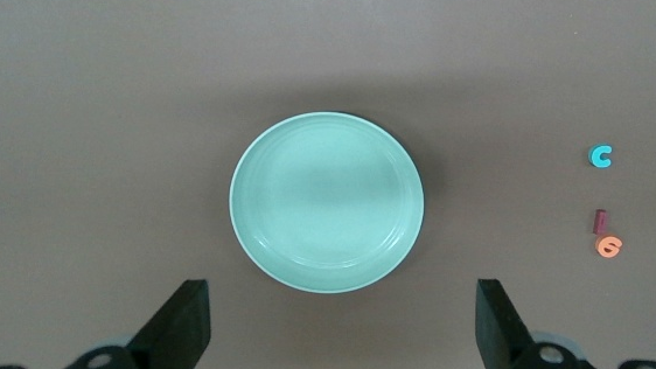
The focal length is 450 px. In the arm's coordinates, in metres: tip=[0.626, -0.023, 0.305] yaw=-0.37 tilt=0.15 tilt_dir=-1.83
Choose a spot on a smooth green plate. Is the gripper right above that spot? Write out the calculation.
Smooth green plate: pixel (326, 197)
Where the gripper would land: (356, 115)
Gap right in the picture ≈ -0.036 m
Gap up in the picture ≈ -0.093 m
Picture right, in the arm's axes = (cos(yaw), sin(yaw)) = (cos(-0.37), sin(-0.37)) = (0.932, -0.362)
Picture up, in the arm's axes = (-sin(yaw), cos(yaw)) = (0.362, 0.932)
Move = gap right × picture right + gap up × picture up = -0.036 × (0.932, -0.362) + (-0.093) × (0.362, 0.932) = (-0.067, -0.074) m
Target = tip + move = (0.626, -0.023) + (-0.067, -0.074) = (0.559, -0.097) m
Distance to move = √((-0.067)² + (-0.074)²) = 0.100 m
Lined up (within 0.02 m)? 0.100 ≥ 0.02, so no
